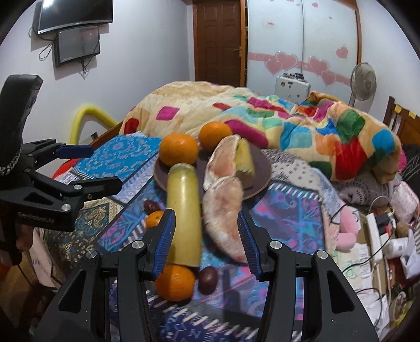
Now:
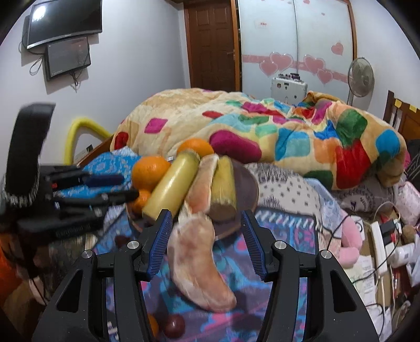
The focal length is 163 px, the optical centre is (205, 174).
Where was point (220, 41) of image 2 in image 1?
[227, 38]
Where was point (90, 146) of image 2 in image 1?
[95, 133]
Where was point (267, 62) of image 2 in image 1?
[272, 61]
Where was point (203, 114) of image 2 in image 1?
[214, 105]
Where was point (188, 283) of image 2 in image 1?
[223, 233]
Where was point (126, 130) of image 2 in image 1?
[136, 117]
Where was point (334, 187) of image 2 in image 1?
[333, 178]
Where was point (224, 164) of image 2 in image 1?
[243, 143]
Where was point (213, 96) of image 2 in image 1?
[221, 89]
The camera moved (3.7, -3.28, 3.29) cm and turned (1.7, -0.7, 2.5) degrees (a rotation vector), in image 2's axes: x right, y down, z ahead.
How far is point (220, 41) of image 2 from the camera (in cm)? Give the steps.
Same point in image 1: (227, 38)
Lens distortion: too large to triangulate
Depth ≈ 188.4 cm
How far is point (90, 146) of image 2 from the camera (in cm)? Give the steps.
Same point in image 1: (95, 133)
Lens distortion: too large to triangulate
Depth ≈ 115.8 cm
